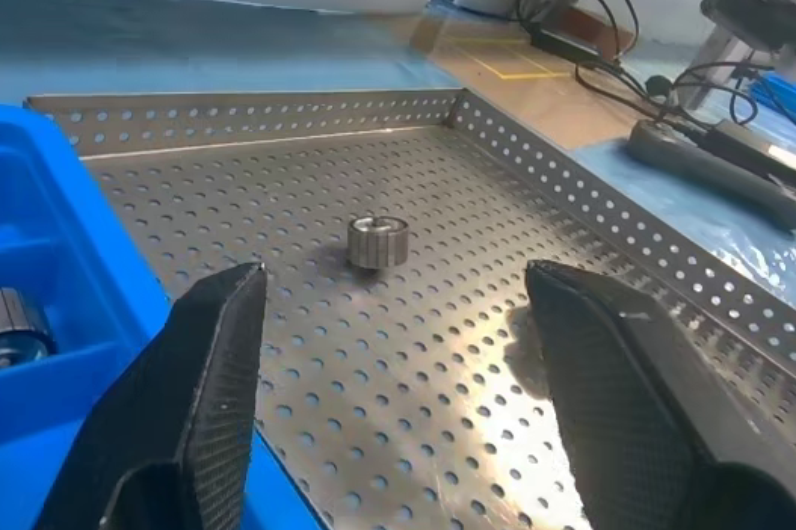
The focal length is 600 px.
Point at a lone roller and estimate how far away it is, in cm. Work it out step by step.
Pixel: (376, 242)
Endpoints: (348, 244), (408, 244)
Apparent size = 408 - 348 = 60 px
Real size ≈ 3.4 cm
Depth = focal length × real size / apparent size = 600 × 3.4 / 60 = 34.0 cm
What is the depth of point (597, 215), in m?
0.48
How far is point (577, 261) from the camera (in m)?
0.43
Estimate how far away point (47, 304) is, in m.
0.23
